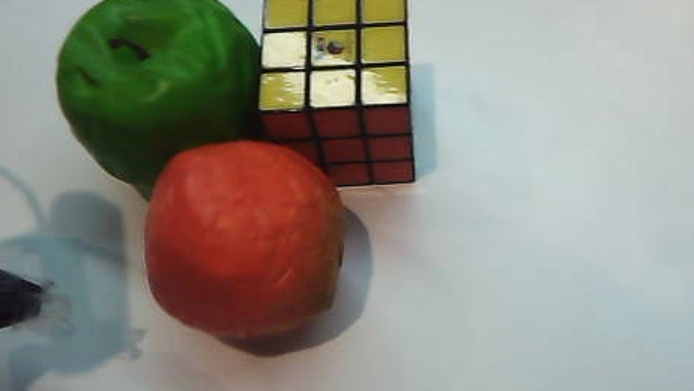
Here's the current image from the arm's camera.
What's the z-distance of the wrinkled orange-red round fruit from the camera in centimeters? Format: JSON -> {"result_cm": 21}
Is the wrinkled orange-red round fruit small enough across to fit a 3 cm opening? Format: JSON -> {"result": false}
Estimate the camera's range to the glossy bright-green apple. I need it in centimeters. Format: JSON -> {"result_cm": 24}
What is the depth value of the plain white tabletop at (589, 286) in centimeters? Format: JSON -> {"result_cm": 28}
